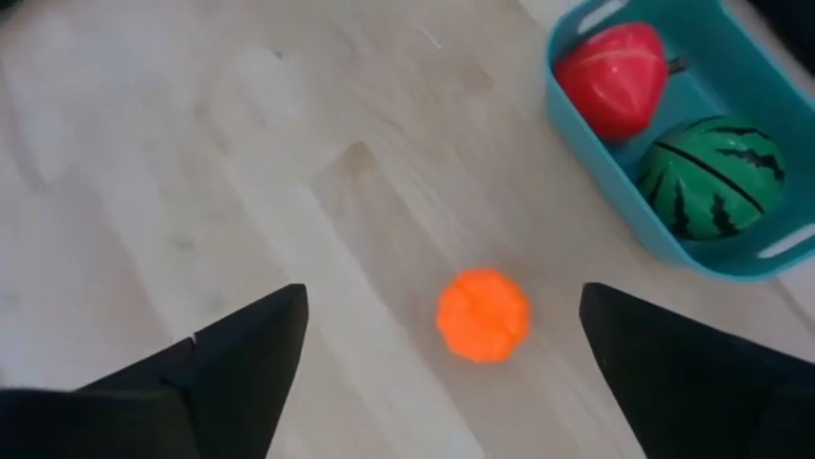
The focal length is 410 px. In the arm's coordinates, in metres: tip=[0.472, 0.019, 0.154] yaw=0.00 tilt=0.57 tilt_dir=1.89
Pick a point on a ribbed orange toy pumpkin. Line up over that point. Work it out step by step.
Ribbed orange toy pumpkin: at (481, 319)
Going straight down, the gripper lands at: (473, 308)
Offset right in the picture: about 0.005 m
Offset up in the picture: about -0.006 m
Picture right, in the arm's axes = (cos(yaw), sin(yaw)) = (cos(0.00), sin(0.00)) = (1.000, 0.000)
Picture up, in the arm's axes = (-sin(yaw), cos(yaw)) = (0.000, 1.000)
Move = offset right * picture right + offset up * picture up = 0.005 * (1.000, 0.000) + (-0.006) * (0.000, 1.000) = (0.005, -0.006) m
New position = tip + move = (0.472, 0.019) + (0.005, -0.006) = (0.477, 0.013) m
Length of the move = sqrt(0.005^2 + (-0.006)^2) = 0.008 m
Lined up already (within 0.02 m)? 0.008 < 0.02, so yes
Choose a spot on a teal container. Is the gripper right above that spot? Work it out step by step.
Teal container: at (734, 82)
Going straight down, the gripper lands at: (473, 308)
Offset right in the picture: about 0.148 m
Offset up in the picture: about 0.123 m
Picture right, in the arm's axes = (cos(yaw), sin(yaw)) = (cos(0.00), sin(0.00)) = (1.000, 0.000)
Picture up, in the arm's axes = (-sin(yaw), cos(yaw)) = (0.000, 1.000)
Move = offset right * picture right + offset up * picture up = 0.148 * (1.000, 0.000) + 0.123 * (0.000, 1.000) = (0.148, 0.123) m
New position = tip + move = (0.472, 0.019) + (0.148, 0.123) = (0.620, 0.142) m
Length of the move = sqrt(0.148^2 + 0.123^2) = 0.192 m
Lined up (within 0.02 m)? 0.192 >= 0.02, so no
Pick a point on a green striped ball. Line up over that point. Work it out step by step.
Green striped ball: at (711, 179)
Going straight down, the gripper lands at: (473, 308)
Offset right in the picture: about 0.115 m
Offset up in the picture: about 0.059 m
Picture right, in the arm's axes = (cos(yaw), sin(yaw)) = (cos(0.00), sin(0.00)) = (1.000, 0.000)
Picture up, in the arm's axes = (-sin(yaw), cos(yaw)) = (0.000, 1.000)
Move = offset right * picture right + offset up * picture up = 0.115 * (1.000, 0.000) + 0.059 * (0.000, 1.000) = (0.115, 0.059) m
New position = tip + move = (0.472, 0.019) + (0.115, 0.059) = (0.587, 0.078) m
Length of the move = sqrt(0.115^2 + 0.059^2) = 0.129 m
Lined up already (within 0.02 m)? 0.129 >= 0.02, so no
